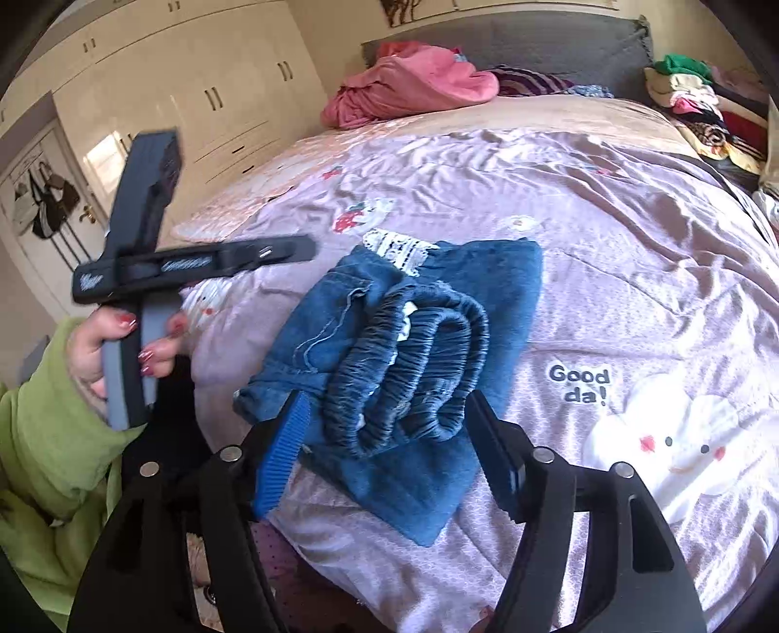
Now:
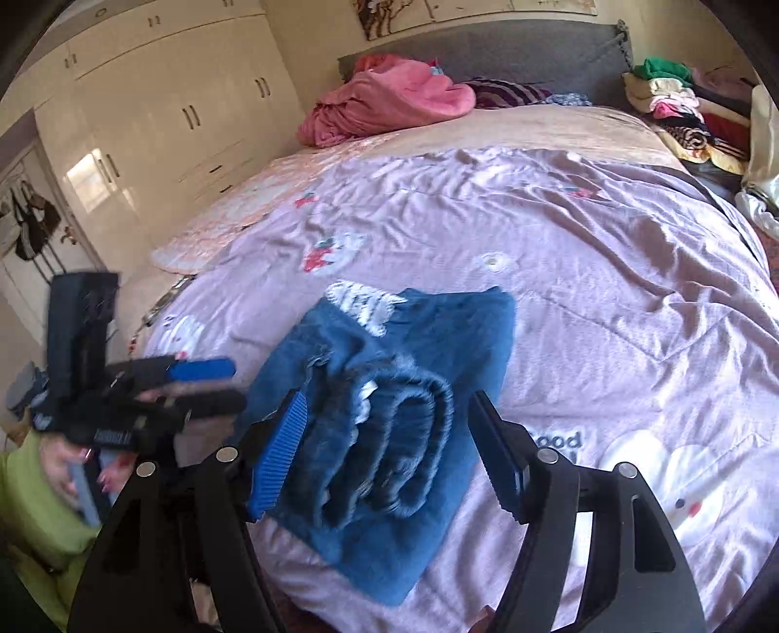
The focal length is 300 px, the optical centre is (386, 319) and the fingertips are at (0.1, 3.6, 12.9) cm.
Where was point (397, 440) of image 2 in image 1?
[433, 364]
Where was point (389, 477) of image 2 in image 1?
[428, 396]
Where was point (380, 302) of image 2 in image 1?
[415, 248]
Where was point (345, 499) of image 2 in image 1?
[382, 420]
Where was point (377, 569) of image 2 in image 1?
[411, 500]
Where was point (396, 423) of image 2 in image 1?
[436, 342]
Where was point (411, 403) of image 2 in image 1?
[448, 328]
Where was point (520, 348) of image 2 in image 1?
[548, 293]
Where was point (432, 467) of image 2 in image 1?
[469, 390]
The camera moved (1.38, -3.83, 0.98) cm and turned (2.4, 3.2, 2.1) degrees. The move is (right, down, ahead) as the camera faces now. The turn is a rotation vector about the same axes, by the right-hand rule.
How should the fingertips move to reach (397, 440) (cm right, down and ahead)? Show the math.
Same point in image 1: (433, 364)
Lens distortion: too large to triangulate
Estimated depth: about 16.5 cm
Right of the camera: about 0.6 cm
Down from the camera: about 7.0 cm
From the fingertips = (right, down, depth) - fingertips = (0.6, 7.0, 16.5) - (0.1, 3.6, 12.9) = (0.5, 3.4, 3.6) cm
Between the fingers? no
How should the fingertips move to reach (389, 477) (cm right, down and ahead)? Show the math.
Same point in image 1: (428, 396)
Lens distortion: too large to triangulate
Estimated depth: about 14.8 cm
Right of the camera: about 0.2 cm
Down from the camera: about 8.6 cm
From the fingertips = (right, down, depth) - fingertips = (0.2, 8.6, 14.8) - (0.1, 3.6, 12.9) = (0.1, 5.0, 1.9) cm
Between the fingers? no
